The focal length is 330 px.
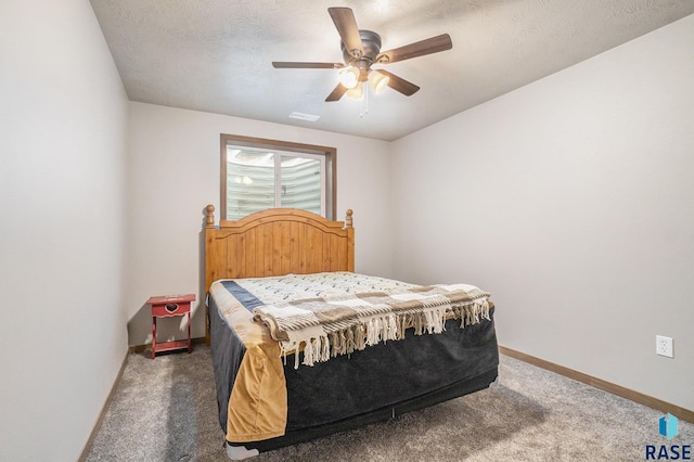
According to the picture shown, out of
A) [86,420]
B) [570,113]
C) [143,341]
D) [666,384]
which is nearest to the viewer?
[86,420]

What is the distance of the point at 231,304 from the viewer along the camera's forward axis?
2133 mm

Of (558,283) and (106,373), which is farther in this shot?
(558,283)

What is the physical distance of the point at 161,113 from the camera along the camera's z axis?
3.29 metres

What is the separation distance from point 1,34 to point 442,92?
9.37 feet

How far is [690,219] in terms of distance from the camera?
1952 millimetres

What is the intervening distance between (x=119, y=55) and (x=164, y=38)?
478 mm

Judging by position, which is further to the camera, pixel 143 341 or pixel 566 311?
pixel 143 341

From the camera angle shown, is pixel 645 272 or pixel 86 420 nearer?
pixel 86 420

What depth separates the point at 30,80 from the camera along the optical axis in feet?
3.62

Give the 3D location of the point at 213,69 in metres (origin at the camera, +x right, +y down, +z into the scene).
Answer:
(-1.04, -1.25, 2.55)

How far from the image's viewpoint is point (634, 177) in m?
2.19

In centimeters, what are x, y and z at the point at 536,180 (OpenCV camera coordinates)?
(160, -43, 278)

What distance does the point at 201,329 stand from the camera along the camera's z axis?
3422 mm

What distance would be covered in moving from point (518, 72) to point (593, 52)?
0.47 metres

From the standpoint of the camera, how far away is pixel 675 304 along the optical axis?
2.01 meters

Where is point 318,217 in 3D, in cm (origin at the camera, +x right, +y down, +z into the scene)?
(-34, -16, 391)

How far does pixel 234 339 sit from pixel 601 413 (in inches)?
86.5

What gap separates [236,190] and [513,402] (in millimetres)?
3283

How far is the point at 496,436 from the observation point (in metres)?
1.75

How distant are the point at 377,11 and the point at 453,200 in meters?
2.18

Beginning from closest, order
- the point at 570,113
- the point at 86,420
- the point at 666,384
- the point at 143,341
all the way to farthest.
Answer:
the point at 86,420
the point at 666,384
the point at 570,113
the point at 143,341

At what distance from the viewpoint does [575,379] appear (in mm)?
2475
